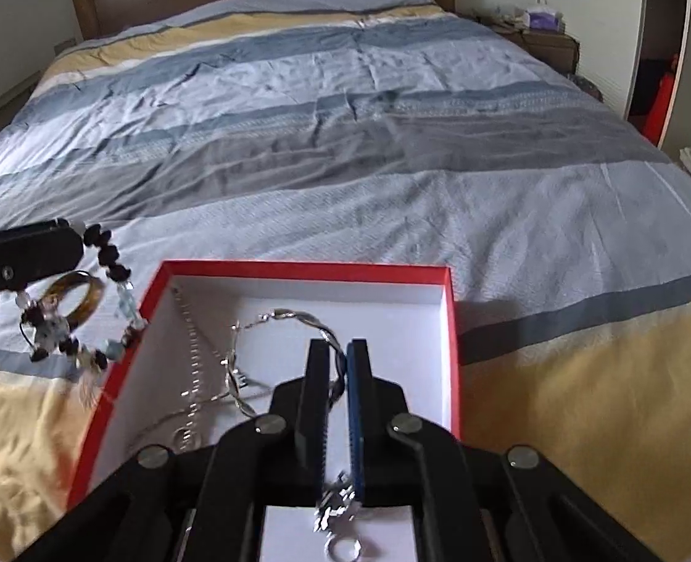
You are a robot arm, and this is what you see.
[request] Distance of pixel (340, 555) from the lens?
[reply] 0.162 m.
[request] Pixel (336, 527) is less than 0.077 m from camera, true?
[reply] No.
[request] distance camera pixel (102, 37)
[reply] 1.216 m.
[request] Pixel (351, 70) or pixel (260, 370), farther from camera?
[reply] Pixel (351, 70).
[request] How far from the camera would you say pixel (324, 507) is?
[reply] 0.178 m.
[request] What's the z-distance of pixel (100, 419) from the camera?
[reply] 0.187 m.
